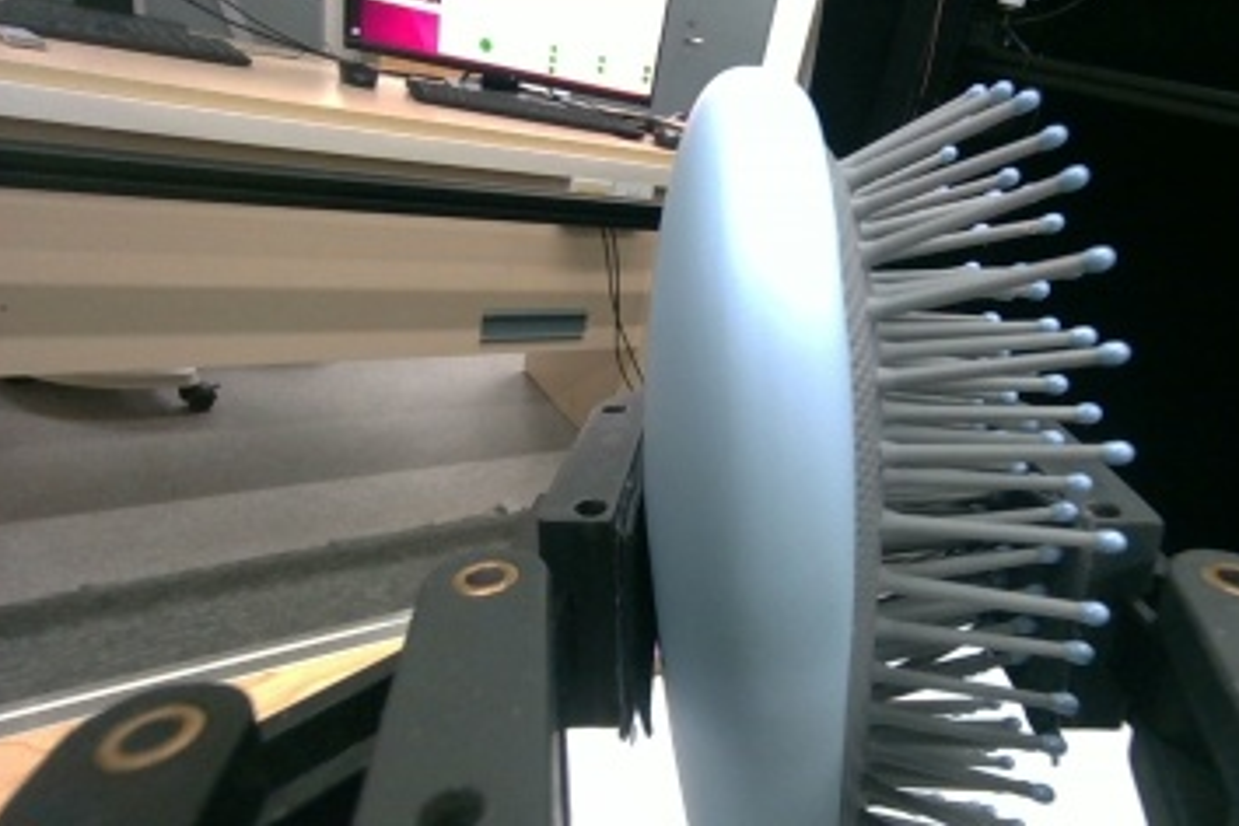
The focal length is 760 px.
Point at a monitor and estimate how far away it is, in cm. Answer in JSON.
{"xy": [565, 36], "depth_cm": 151.2}
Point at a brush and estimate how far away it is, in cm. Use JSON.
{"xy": [789, 369], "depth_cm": 6.7}
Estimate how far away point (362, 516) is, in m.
1.42
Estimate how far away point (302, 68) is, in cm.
130.4
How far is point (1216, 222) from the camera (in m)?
1.02
